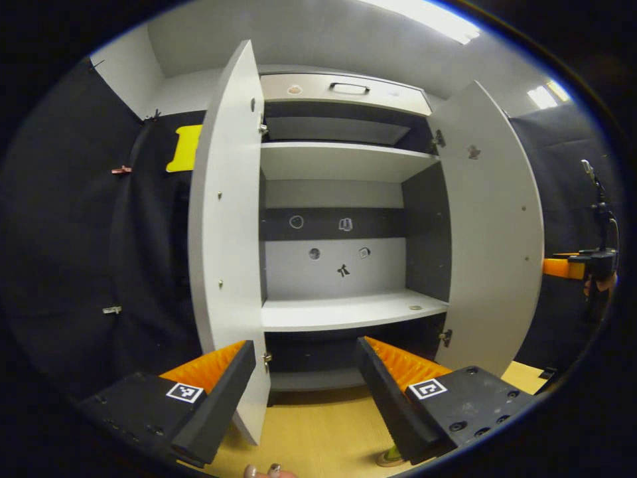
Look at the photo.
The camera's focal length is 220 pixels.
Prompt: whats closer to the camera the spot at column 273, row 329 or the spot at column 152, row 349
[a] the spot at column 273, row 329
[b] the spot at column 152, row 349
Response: [a] the spot at column 273, row 329

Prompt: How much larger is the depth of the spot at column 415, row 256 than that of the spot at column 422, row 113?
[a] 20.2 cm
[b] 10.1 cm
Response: [a] 20.2 cm

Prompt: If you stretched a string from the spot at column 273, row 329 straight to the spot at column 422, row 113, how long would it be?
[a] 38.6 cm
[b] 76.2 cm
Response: [b] 76.2 cm

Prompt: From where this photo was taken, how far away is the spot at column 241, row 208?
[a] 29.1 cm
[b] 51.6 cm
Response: [a] 29.1 cm

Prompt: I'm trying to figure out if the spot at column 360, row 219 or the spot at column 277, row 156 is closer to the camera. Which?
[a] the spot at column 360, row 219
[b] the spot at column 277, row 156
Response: [b] the spot at column 277, row 156

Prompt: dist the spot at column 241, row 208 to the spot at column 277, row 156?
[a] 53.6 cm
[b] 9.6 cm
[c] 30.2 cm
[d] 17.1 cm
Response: [c] 30.2 cm

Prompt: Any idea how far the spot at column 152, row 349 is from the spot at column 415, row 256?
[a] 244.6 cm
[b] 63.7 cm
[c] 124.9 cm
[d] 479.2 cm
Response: [c] 124.9 cm

